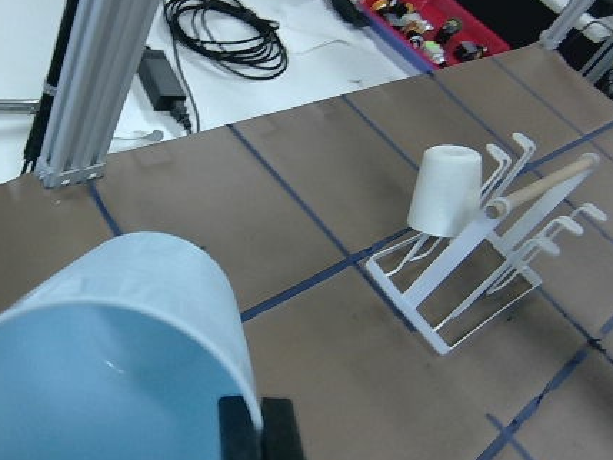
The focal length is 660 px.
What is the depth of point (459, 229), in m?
0.696
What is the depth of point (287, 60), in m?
1.169
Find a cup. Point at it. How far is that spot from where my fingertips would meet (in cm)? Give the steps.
Where the fingertips would meet: at (265, 439), depth ≈ 16.0 cm
Cup: at (446, 192), depth ≈ 68.5 cm
Ahead = object depth - fingertip depth = 68.5 - 16.0 = 52.5 cm
Right of the fingertips ≈ 22.8 cm
Down from the fingertips ≈ -6.7 cm
Straight-line distance = √(ahead² + right² + down²) = √(52.5² + 22.8² + (-6.7)²) = 57.6 cm
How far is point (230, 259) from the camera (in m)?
0.702
